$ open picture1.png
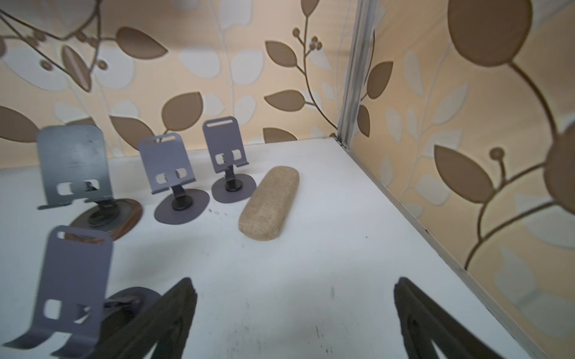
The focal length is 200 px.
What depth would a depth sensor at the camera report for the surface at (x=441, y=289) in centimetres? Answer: Looks like 25.1 cm.
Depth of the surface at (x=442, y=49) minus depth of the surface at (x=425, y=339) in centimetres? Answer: by 24.8 cm
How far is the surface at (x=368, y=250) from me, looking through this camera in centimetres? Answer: It's roughly 29.3 cm from the lens.
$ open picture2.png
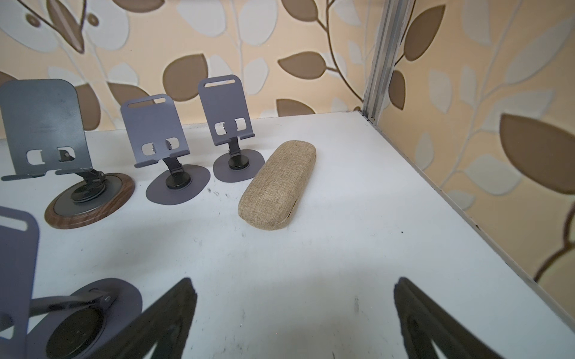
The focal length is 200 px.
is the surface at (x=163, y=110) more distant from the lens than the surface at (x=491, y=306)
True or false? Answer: true
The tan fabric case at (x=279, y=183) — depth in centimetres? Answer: The tan fabric case at (x=279, y=183) sits about 24.5 cm away.
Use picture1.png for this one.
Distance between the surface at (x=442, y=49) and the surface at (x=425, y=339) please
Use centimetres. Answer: Approximately 40.1 cm.
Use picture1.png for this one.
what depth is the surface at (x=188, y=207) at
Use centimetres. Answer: Close to 34.9 cm.
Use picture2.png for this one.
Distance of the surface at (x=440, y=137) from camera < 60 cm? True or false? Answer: true
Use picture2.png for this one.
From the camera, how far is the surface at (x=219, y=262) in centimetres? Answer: Approximately 21.2 cm.
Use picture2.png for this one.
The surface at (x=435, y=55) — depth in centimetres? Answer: Looks like 35.4 cm.
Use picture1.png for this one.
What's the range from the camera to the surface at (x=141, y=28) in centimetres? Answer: It's 38.9 cm away.
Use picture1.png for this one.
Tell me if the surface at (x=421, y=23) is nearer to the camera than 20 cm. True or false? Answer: false
